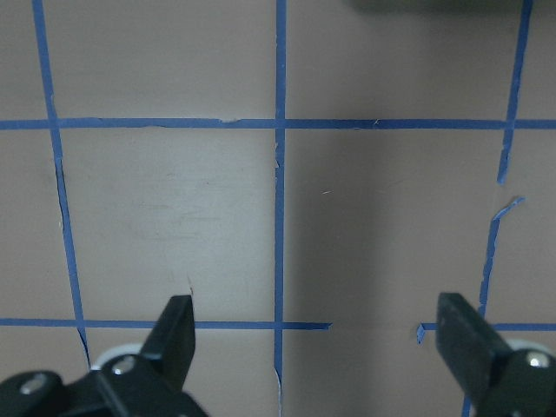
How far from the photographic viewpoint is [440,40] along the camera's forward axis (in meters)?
0.40

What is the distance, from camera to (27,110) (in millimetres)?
416

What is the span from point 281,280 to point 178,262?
0.12 m

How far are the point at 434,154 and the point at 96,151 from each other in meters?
0.35

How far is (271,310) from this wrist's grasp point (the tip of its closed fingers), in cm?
32.5

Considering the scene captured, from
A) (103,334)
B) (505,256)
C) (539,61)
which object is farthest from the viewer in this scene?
(103,334)

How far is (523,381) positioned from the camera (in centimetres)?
9.0

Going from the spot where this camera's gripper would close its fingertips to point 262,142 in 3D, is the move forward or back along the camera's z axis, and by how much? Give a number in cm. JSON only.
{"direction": "forward", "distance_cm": 26.3}

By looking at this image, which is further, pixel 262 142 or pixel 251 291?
pixel 251 291

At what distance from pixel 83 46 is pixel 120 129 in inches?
3.38

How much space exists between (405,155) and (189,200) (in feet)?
0.77

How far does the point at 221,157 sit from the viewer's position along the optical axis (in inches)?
16.81

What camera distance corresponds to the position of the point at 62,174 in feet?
1.42

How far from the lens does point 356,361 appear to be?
49.0 centimetres

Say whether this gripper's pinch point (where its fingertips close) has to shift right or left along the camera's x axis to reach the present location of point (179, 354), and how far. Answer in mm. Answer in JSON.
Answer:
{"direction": "left", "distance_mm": 44}

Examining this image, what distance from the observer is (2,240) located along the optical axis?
45.3 cm

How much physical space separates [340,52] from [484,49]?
0.14 metres

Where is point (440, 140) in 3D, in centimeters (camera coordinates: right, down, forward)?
(16.1, -6.9, 42.0)

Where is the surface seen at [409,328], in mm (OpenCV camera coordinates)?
(146, 143, 477)

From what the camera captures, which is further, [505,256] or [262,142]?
[505,256]

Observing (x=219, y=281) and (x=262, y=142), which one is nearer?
(x=262, y=142)

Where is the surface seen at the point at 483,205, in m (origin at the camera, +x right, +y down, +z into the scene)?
(0.214, -0.002, 0.438)

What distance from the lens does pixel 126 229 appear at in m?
0.45

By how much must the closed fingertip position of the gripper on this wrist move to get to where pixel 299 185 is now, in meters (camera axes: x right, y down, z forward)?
(0.003, -0.062, 0.275)

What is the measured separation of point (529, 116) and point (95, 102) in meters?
0.44

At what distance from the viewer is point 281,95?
1.346 feet

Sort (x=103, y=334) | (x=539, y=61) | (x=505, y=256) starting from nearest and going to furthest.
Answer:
1. (x=539, y=61)
2. (x=505, y=256)
3. (x=103, y=334)
